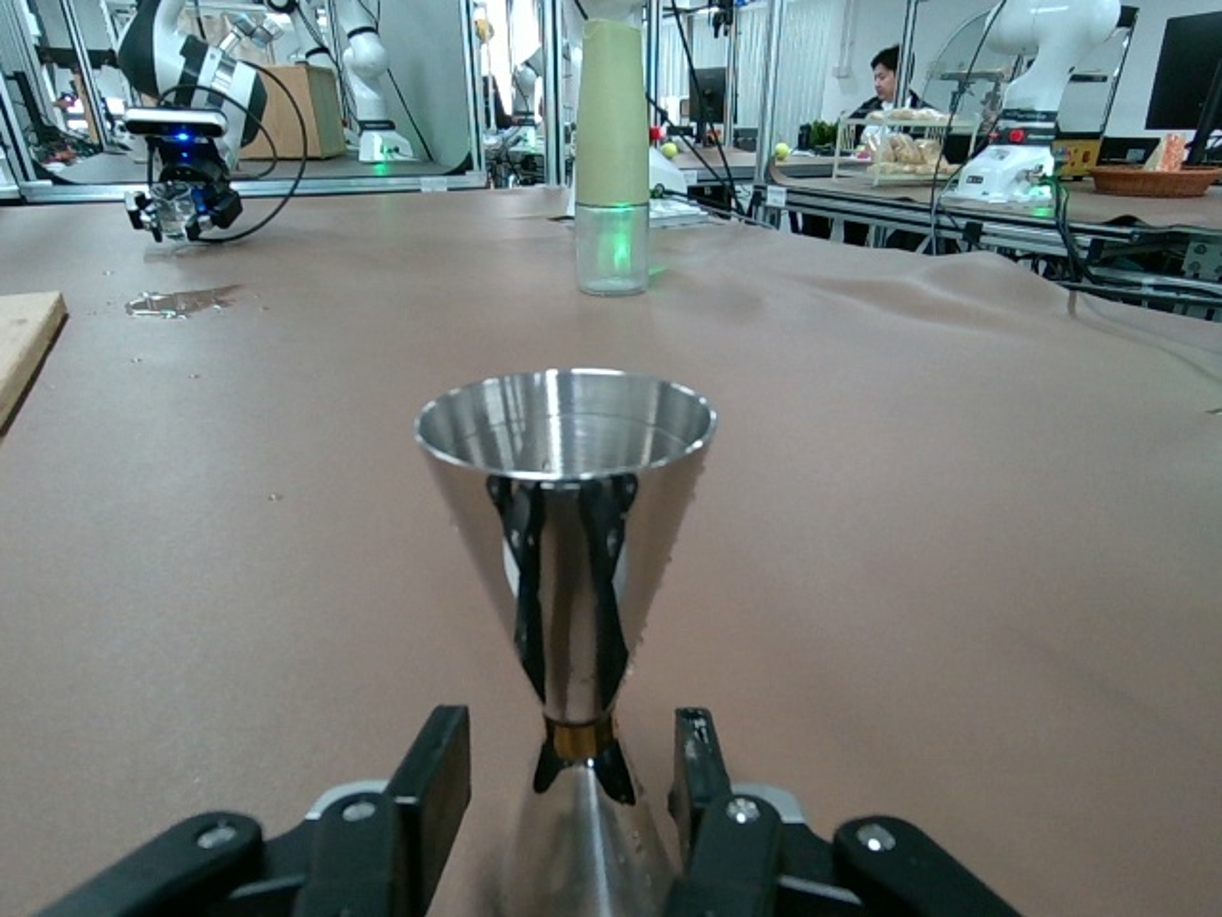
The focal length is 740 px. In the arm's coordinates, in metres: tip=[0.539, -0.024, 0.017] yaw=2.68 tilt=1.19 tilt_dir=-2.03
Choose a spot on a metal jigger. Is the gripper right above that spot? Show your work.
Metal jigger: at (564, 556)
Where the gripper would land: (577, 832)
Error right in the picture ≈ 0.004 m
Error up in the picture ≈ -0.021 m (measured in the arm's xy plane; from this camera angle, the point appears above the landing spot)
Picture right, in the arm's axes = (cos(yaw), sin(yaw)) = (cos(2.68), sin(2.68)) = (-0.895, 0.445)
Picture up, in the arm's axes = (-sin(yaw), cos(yaw)) = (-0.445, -0.895)
Move = error right * picture right + error up * picture up = 0.004 * (-0.895, 0.445) + (-0.021) * (-0.445, -0.895) = (0.006, 0.021) m
Goal = tip + move = (0.539, -0.024) + (0.006, 0.021) = (0.545, -0.003) m
Length of the move = sqrt(0.006^2 + 0.021^2) = 0.022 m
Lined up (within 0.02 m)? 0.022 >= 0.02, so no
